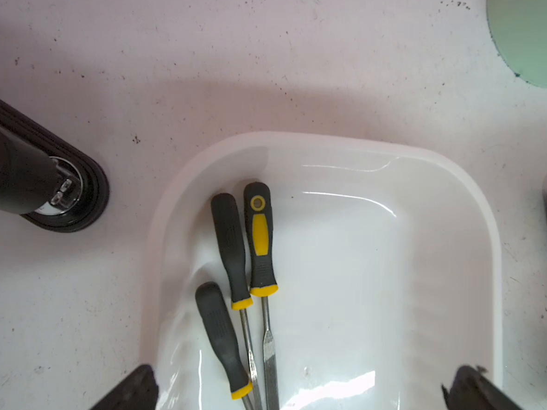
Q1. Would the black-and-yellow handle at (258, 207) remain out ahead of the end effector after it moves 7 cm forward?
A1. yep

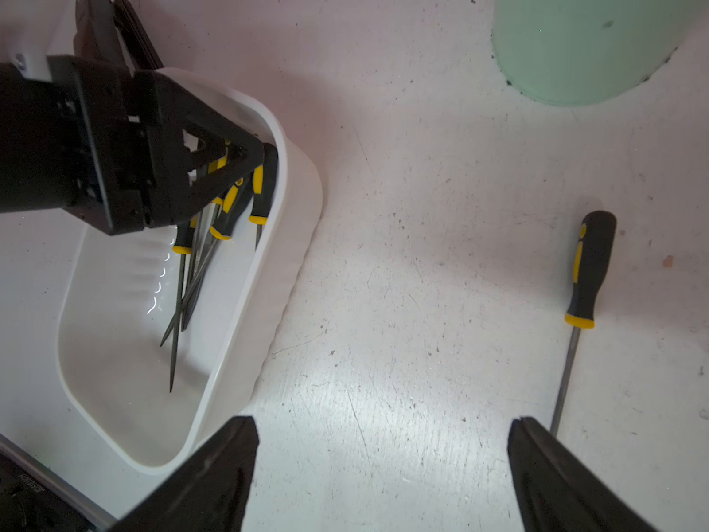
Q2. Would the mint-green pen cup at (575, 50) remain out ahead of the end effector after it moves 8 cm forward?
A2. yep

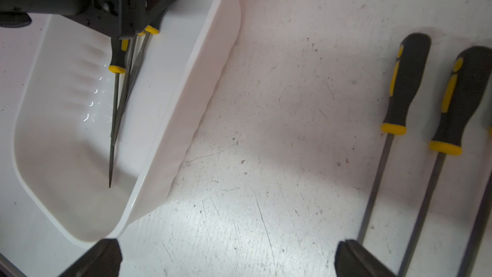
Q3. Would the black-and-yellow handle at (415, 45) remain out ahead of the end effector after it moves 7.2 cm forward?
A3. yep

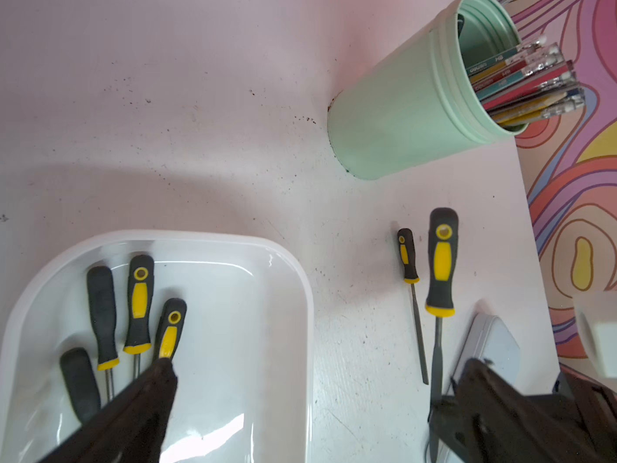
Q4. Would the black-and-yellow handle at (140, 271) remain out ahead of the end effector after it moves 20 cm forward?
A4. nope

